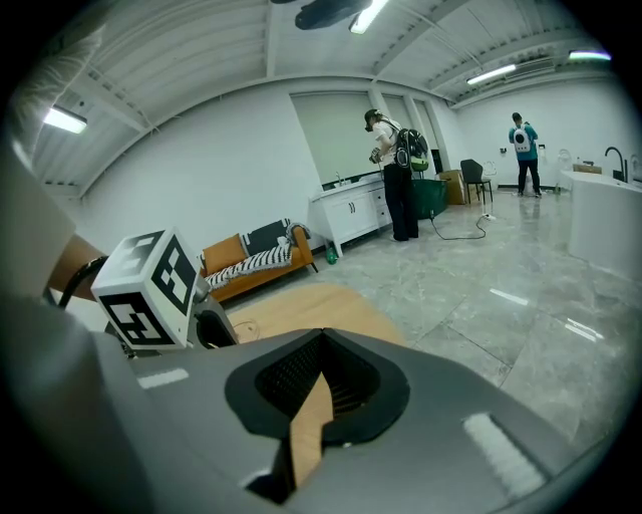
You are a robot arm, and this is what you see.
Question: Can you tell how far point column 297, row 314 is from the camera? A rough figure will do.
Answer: Approximately 36 centimeters

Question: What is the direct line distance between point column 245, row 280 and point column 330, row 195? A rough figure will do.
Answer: Approximately 126 centimeters

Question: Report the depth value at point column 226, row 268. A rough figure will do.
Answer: Approximately 156 centimeters

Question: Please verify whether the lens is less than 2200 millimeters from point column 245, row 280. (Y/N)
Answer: Y

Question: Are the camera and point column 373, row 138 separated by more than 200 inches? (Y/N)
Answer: N

